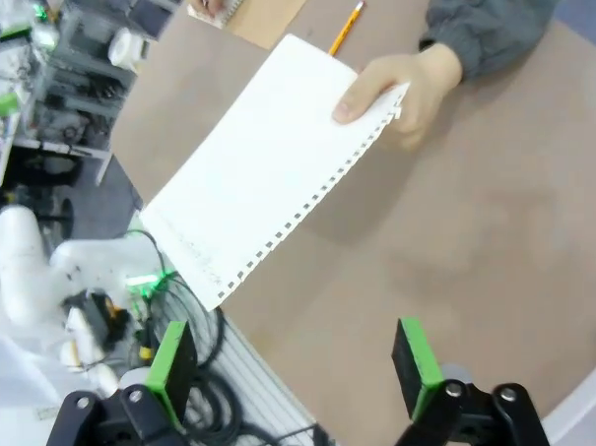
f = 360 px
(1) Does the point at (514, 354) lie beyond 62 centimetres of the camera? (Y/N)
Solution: N
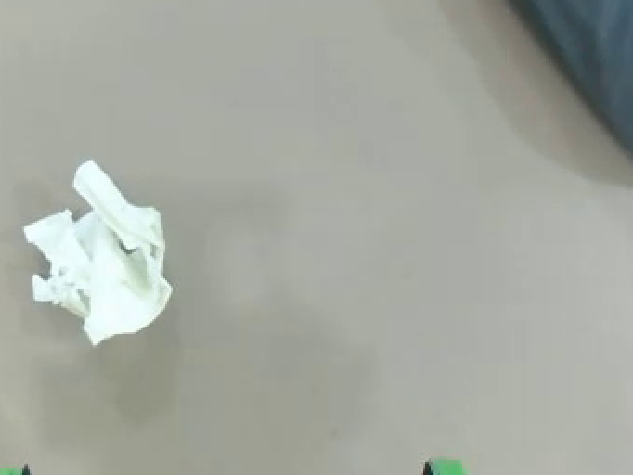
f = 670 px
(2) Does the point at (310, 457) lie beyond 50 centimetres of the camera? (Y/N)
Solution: N
